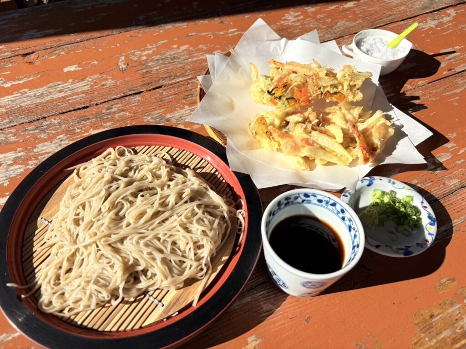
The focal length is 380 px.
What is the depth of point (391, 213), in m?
0.411
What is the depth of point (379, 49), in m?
0.573
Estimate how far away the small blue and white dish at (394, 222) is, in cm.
40.6
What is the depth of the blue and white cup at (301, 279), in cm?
35.8
